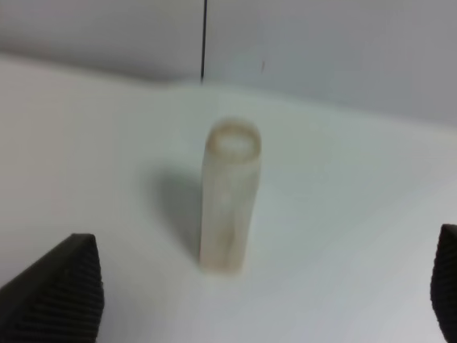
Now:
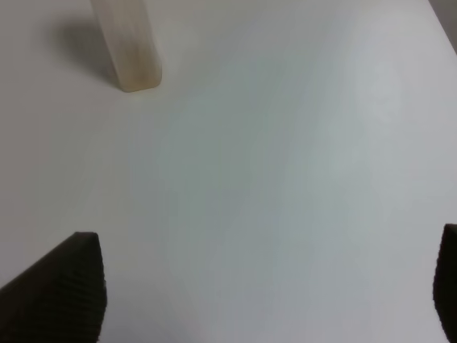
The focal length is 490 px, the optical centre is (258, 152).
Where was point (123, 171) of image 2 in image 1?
out of view
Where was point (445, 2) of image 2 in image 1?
out of view
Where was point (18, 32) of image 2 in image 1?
[110, 244]
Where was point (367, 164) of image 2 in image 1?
out of view
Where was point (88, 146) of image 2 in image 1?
out of view
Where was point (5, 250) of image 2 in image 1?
out of view
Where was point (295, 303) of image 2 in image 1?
out of view
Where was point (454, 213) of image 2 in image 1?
out of view
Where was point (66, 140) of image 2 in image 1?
out of view
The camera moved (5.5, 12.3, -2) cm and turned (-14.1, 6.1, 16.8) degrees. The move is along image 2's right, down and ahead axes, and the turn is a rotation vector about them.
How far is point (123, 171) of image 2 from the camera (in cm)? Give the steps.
Same point in image 1: out of view, so can't triangulate
Depth by eye ≈ 36.6 cm
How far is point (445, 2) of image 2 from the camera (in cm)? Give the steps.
Same point in image 1: out of view, so can't triangulate
Depth by eye ≈ 74.0 cm
